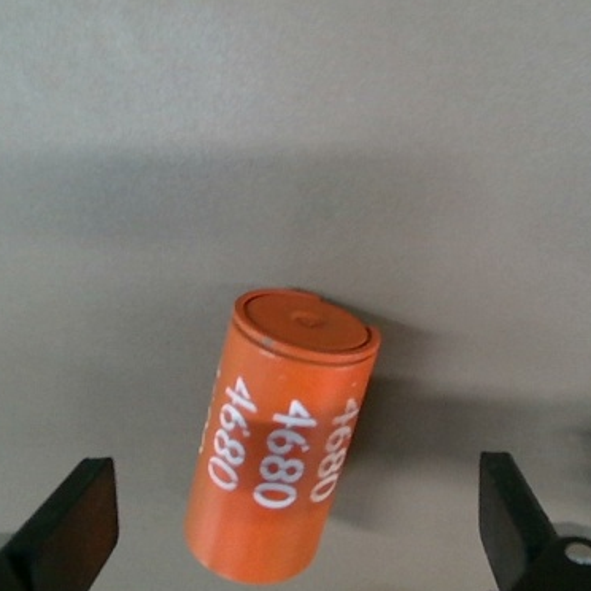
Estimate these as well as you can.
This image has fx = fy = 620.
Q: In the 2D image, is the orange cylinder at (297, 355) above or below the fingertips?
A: Above.
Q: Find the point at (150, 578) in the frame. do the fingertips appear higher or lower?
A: Higher.
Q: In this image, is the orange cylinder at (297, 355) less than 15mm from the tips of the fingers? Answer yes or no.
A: No.
